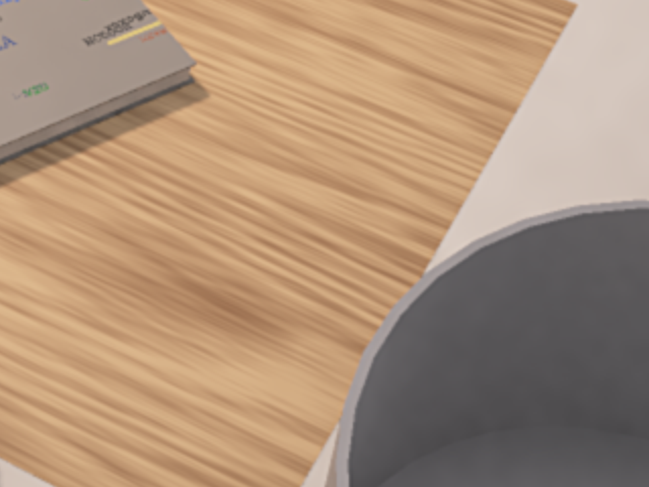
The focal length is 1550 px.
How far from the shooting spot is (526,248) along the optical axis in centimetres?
45.3

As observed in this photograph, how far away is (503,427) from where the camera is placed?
53.3 centimetres

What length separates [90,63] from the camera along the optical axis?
60.7 cm

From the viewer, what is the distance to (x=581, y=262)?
46.9 cm
